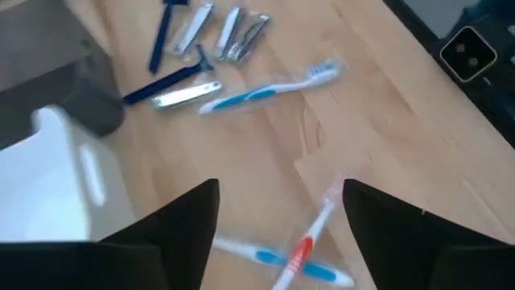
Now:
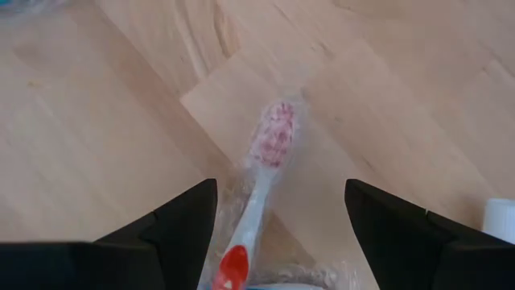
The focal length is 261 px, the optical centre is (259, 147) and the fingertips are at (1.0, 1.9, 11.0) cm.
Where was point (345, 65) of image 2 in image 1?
[378, 165]
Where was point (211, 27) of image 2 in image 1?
[314, 132]
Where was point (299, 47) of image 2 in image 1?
[356, 151]
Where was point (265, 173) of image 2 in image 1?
[329, 205]
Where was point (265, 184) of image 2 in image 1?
[327, 210]
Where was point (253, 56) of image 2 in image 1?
[332, 150]
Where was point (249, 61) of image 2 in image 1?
[329, 152]
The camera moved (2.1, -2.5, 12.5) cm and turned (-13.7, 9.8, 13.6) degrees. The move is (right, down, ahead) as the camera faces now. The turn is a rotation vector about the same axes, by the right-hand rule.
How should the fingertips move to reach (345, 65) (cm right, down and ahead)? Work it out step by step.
Match in image 1: (378, 165)
Lens distortion: small
Without the rotation = (378, 165) rotated by (13.7, -9.8, -13.6) degrees = (323, 81)
Shift in x = 323 - 345 = -22 px
Pixels from centre = 323 - 259 = 64 px
Depth = (focal length * move right - pixels from centre * move ahead) / shift = (261 * 2.1 - 64 * 12.5) / (-22) = (548.1 - 800) / (-22) = -251.9 / (-22) = 11.5 cm
Right of the camera = (x - centre x) * depth / focal length = (345 - 259) * 11.5 / 261 = 3.8 cm
Down from the camera = (y - centre y) * depth / focal length = (65 - 147) * 11.5 / 261 = -3.6 cm
From the fingertips = (right, down, depth) - fingertips = (3.8, -3.6, 11.5) - (1.0, 1.9, 11.0) = (2.8, -5.5, 0.5) cm
If I closed now, would that point be between the fingertips? no
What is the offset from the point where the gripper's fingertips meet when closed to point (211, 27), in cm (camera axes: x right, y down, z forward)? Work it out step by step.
Match in image 1: (314, 132)
Lens distortion: small
Without the rotation = (314, 132) rotated by (13.7, -9.8, -13.6) degrees = (258, 61)
Shift in x = 258 - 211 = 47 px
Pixels from centre = 258 - 259 = -1 px
Depth = (focal length * move right - pixels from centre * move ahead) / shift = (261 * 2.1 - (-1) * 12.5) / 47 = (548.1 - (-12.5)) / 47 = 560.6 / 47 = 11.9 cm
Right of the camera = (x - centre x) * depth / focal length = (211 - 259) * 11.9 / 261 = -2.2 cm
Down from the camera = (y - centre y) * depth / focal length = (27 - 147) * 11.9 / 261 = -5.5 cm
From the fingertips = (right, down, depth) - fingertips = (-2.2, -5.5, 11.9) - (1.0, 1.9, 11.0) = (-3.2, -7.4, 0.9) cm
If I closed now, would that point be between the fingertips? no
